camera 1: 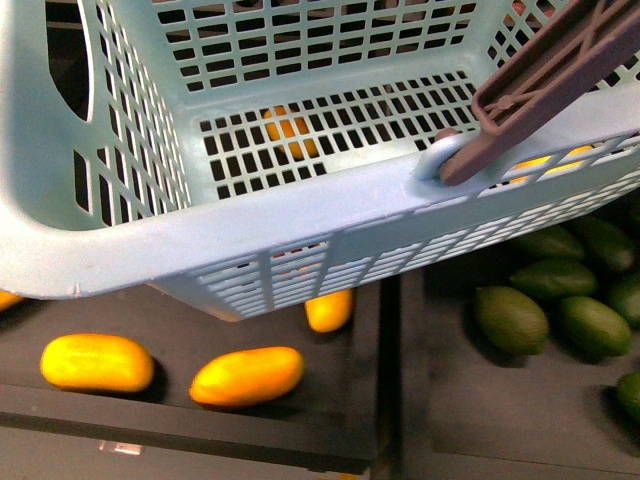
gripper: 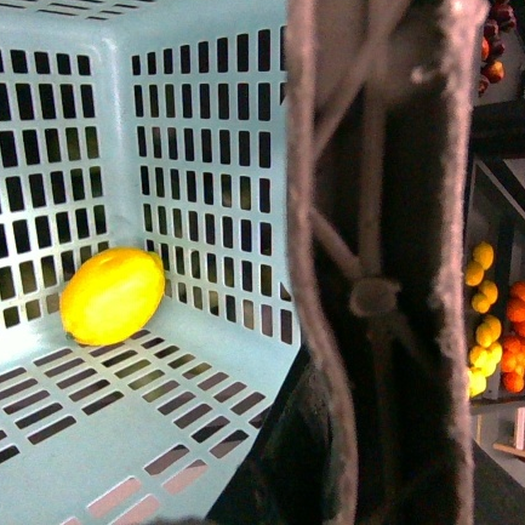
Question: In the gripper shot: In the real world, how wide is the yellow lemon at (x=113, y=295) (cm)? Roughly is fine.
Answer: 7cm

